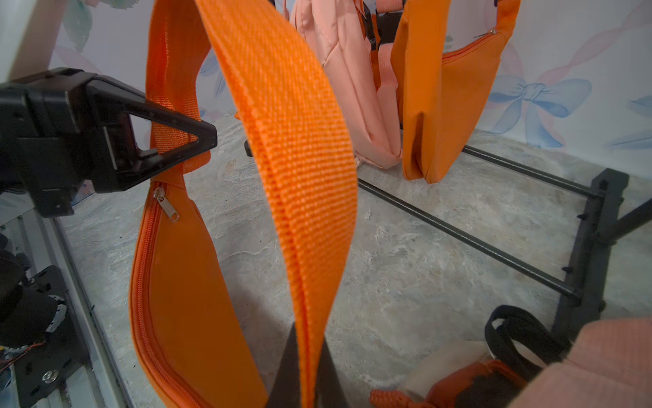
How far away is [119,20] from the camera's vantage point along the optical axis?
1.547 feet

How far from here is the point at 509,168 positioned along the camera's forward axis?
413mm

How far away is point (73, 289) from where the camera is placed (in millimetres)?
367

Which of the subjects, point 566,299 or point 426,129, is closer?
point 426,129

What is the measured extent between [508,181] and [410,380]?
14.75 inches

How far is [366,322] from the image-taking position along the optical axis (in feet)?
0.959

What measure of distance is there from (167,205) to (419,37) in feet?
0.839

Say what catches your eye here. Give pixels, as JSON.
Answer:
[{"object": "webbing", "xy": [296, 177]}]

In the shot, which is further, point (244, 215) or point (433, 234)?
point (244, 215)

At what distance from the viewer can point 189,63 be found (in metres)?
0.161

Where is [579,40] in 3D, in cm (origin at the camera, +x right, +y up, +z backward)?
(42.5, 24.1, -36.1)

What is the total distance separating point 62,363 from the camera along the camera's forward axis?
29.5 cm

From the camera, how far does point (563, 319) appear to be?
10.04 inches

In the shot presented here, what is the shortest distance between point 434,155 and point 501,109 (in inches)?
14.06

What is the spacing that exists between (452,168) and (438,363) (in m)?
0.333

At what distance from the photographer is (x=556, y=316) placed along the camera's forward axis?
26.6cm

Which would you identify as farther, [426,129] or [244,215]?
[244,215]

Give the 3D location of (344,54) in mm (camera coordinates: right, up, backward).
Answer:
(36, 153, -250)
